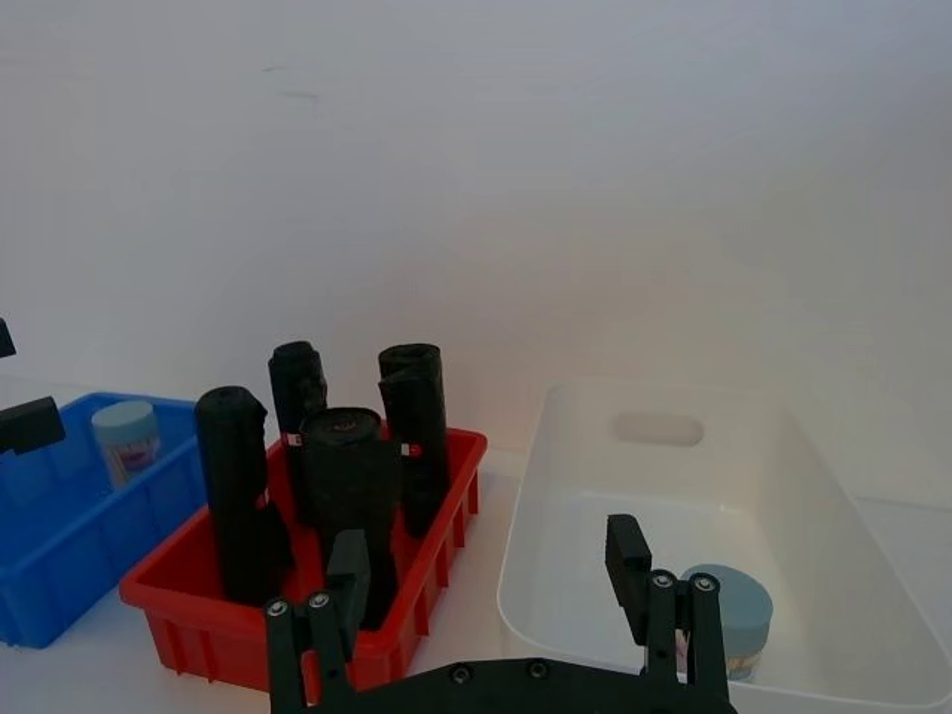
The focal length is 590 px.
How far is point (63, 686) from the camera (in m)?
0.367
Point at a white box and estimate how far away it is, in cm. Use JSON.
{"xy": [722, 479], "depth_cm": 50.4}
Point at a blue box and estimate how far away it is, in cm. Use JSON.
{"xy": [75, 534], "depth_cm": 39.9}
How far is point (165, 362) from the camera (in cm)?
71.6
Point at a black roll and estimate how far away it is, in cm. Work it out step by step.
Position in the image: (253, 546)
Opposite edges: (208, 502), (265, 492)
Apparent span = sqrt((265 - 208)^2 + (502 - 492)^2) = 58 px
True span ≈ 3.6 cm
Distance = focal length * true span / apparent span = 590 * 3.6 / 58 = 36.6 cm
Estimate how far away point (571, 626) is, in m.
0.405
